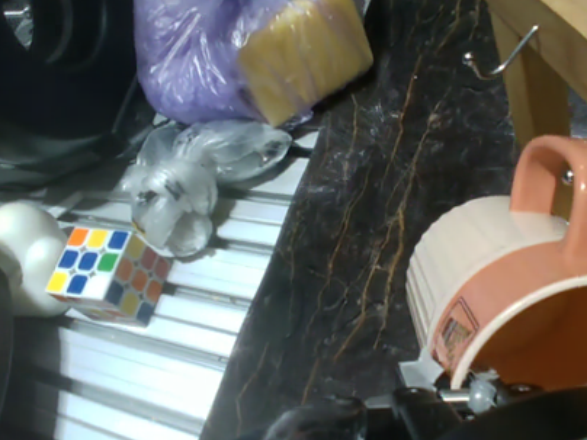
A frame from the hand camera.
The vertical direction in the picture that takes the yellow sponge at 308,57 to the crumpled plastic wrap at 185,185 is down.
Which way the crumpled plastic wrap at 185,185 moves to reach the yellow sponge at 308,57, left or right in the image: right.
